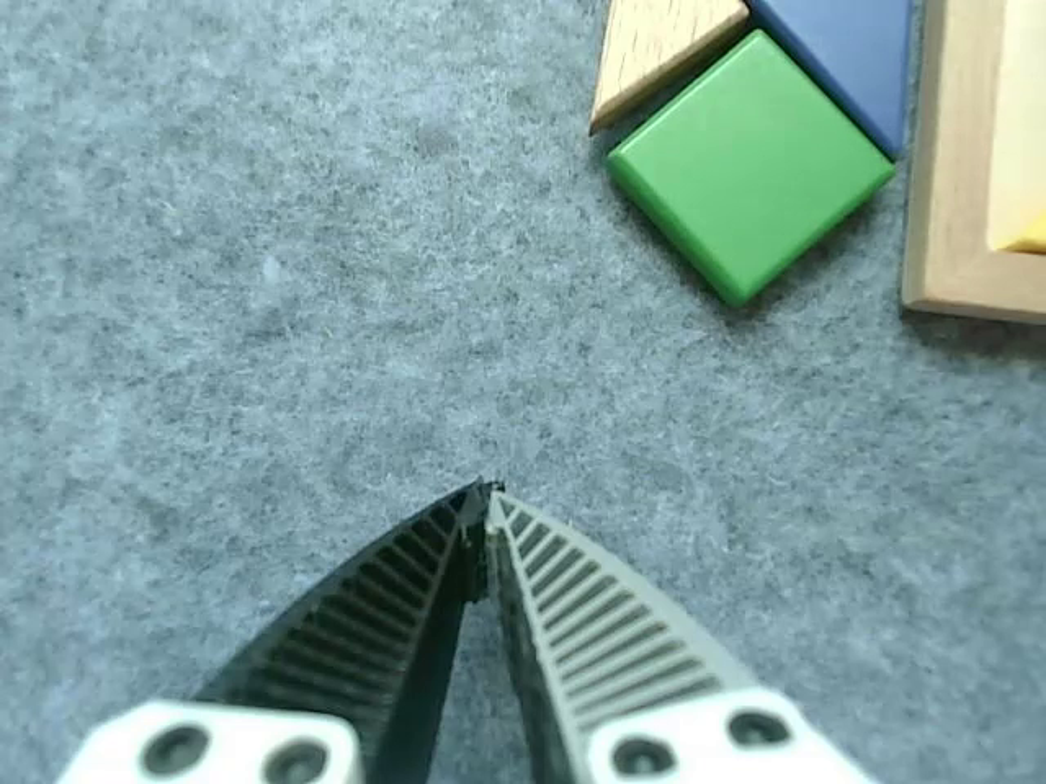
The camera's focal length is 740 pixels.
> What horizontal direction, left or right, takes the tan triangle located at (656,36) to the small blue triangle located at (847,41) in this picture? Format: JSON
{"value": "right"}
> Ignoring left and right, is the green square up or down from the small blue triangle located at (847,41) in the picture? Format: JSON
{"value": "down"}
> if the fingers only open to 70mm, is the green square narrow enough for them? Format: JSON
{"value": true}
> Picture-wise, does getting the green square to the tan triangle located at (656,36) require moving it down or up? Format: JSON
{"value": "up"}
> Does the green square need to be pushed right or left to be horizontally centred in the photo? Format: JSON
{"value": "left"}
